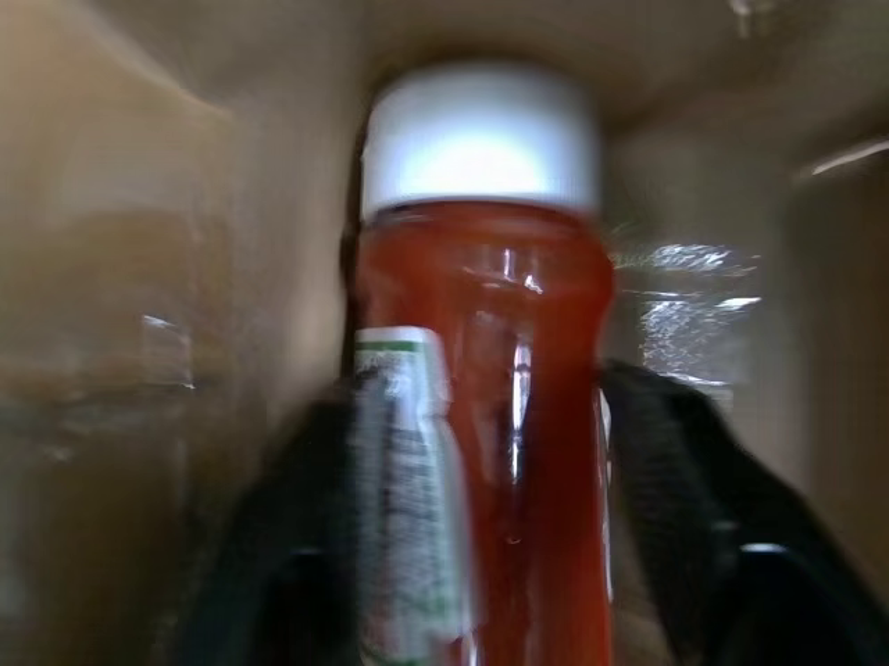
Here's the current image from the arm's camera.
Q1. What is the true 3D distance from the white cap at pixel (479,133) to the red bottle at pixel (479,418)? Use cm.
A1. about 5.0 cm

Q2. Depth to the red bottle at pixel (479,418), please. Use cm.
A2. about 9.5 cm

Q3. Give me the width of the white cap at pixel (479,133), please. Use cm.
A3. about 2.4 cm

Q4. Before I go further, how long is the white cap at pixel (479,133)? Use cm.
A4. about 4.3 cm

